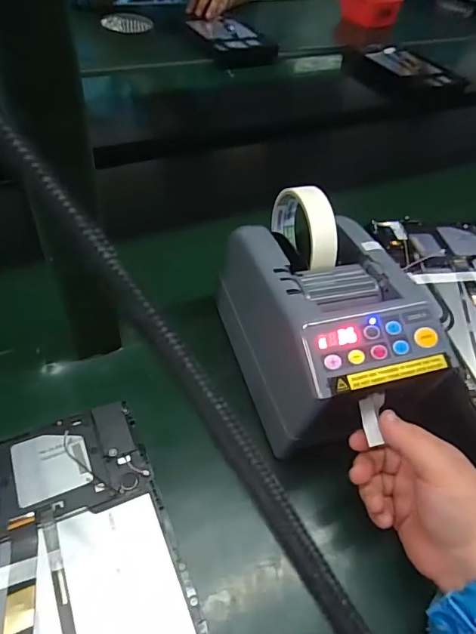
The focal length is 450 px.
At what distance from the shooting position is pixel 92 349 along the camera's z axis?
0.412 m

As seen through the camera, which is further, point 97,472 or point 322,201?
point 322,201

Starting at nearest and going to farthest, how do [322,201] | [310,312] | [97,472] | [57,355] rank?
[97,472], [310,312], [322,201], [57,355]

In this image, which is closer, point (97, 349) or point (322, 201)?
point (322, 201)

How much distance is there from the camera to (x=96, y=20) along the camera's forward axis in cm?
101.3

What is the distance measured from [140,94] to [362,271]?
126.4 cm

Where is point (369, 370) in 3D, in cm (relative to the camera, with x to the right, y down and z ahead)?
(8.4, 3.4, 28.4)

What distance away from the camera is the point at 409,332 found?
30.1 cm

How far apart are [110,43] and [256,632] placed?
1.186 metres

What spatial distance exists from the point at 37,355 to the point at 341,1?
54.12 inches

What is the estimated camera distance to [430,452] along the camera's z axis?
283 millimetres

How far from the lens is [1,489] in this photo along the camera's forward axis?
10.20 inches

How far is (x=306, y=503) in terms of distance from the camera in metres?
0.353

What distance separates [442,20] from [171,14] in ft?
3.051

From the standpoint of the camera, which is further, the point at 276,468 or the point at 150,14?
the point at 150,14

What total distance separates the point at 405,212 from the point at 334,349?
42.77 inches

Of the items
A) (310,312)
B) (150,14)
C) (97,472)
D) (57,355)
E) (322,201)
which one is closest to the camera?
(97,472)

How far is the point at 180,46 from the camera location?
1.103 metres

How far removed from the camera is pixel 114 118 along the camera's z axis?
1363mm

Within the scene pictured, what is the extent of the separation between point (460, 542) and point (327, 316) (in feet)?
0.508

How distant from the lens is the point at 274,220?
1.328ft

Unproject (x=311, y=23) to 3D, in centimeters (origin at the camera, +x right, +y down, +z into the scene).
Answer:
(22.2, -88.3, 134.7)

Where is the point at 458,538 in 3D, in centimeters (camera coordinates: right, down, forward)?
(13.0, 13.1, 26.5)
